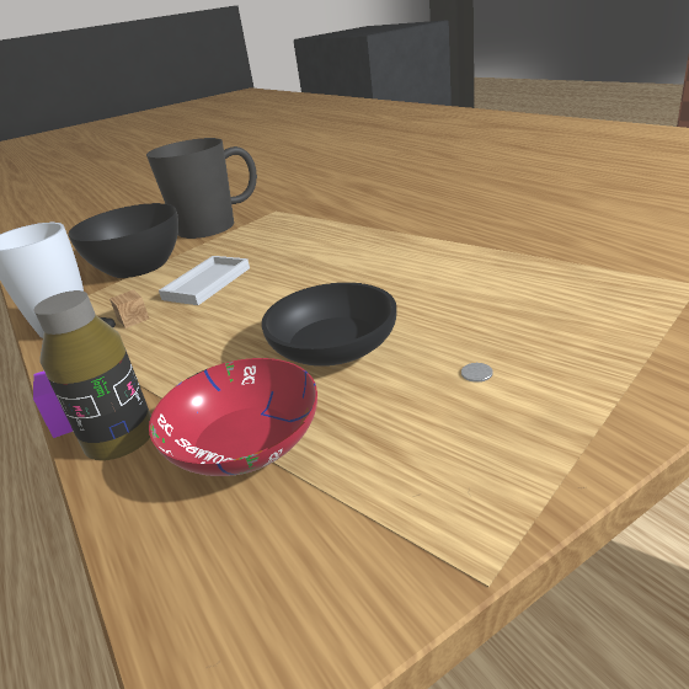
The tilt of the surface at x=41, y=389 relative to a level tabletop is 2°.
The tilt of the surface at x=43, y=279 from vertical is 5°.
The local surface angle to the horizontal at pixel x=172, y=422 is 54°.
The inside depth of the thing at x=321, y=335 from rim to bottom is 2.3 centimeters.
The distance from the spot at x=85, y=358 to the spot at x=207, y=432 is 8.7 centimeters.
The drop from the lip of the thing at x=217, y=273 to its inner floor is 0.8 centimeters.
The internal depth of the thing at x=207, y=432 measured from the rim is 2.7 centimeters.
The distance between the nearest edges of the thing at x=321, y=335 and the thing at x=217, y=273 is 11.8 centimeters.
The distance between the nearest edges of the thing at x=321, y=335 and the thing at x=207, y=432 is 1.6 centimeters.
